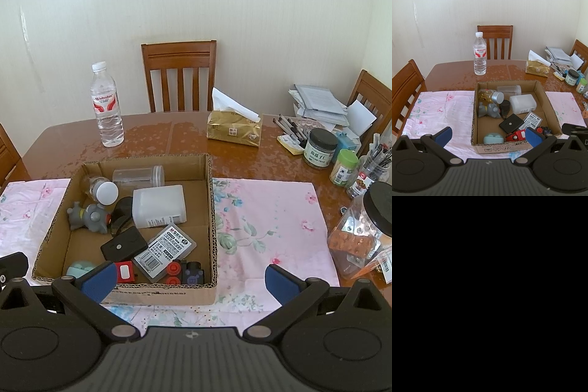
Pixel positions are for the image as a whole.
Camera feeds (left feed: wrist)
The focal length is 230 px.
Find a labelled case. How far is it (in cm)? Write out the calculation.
Position in the image: (164, 248)
Opposite edges: (141, 271), (185, 233)
Apparent size = sqrt((185 - 141)^2 + (271 - 233)^2) = 58 px
True size ≈ 8.6 cm
Distance from the camera = focal length * true size / apparent size = 230 * 8.6 / 58 = 34.1 cm
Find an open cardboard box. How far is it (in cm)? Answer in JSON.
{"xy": [210, 222], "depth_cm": 31.3}
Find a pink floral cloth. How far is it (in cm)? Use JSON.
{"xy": [271, 222], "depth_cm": 39.5}
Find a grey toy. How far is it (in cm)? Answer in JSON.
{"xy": [89, 217], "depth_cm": 34.6}
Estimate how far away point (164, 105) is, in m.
1.20
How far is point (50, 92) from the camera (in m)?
1.14
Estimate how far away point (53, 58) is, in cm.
96.8
